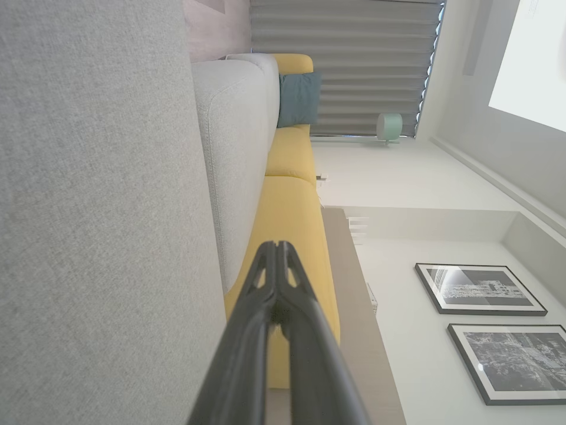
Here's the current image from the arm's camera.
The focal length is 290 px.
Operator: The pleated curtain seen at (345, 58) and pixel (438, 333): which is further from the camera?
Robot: pleated curtain seen at (345, 58)
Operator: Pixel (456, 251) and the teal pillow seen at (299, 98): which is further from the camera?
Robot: teal pillow seen at (299, 98)
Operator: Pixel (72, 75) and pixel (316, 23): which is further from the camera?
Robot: pixel (316, 23)
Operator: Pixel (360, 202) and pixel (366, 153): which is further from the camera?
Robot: pixel (366, 153)
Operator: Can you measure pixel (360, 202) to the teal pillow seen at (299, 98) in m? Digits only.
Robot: 1.16
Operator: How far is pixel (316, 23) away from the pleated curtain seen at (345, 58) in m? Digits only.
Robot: 0.49
